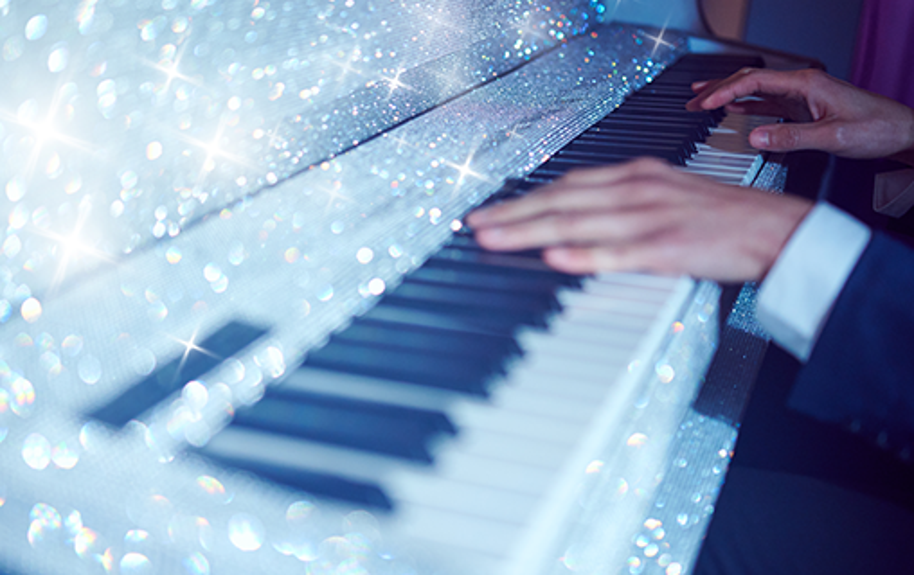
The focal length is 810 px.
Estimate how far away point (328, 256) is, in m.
0.380
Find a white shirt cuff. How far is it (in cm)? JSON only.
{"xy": [810, 277], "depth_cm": 38.9}
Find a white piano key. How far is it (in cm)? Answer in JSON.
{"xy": [461, 496], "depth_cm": 29.0}
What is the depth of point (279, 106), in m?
0.425
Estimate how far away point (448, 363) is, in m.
0.334
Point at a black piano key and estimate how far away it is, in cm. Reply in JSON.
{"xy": [348, 423], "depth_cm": 30.9}
